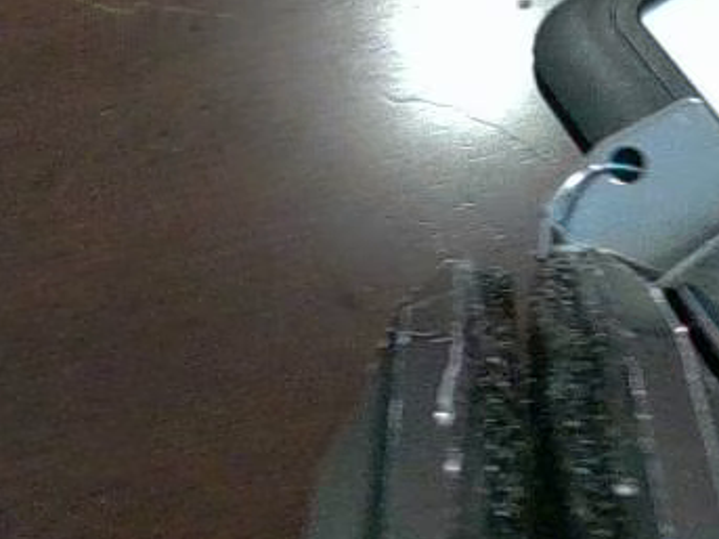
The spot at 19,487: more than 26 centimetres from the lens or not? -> No
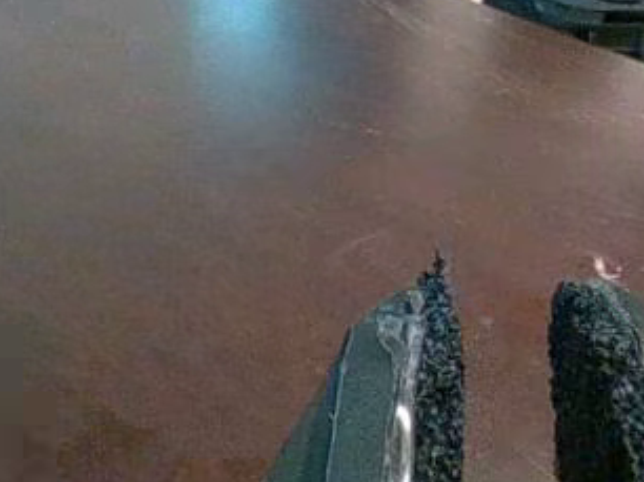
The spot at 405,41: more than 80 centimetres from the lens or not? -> No
